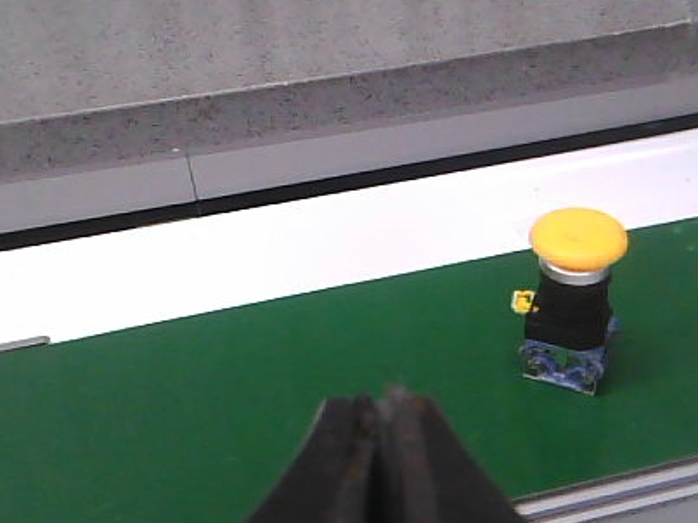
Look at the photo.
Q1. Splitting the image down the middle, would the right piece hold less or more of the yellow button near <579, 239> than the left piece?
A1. More

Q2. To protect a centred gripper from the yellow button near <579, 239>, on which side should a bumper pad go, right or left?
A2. Right

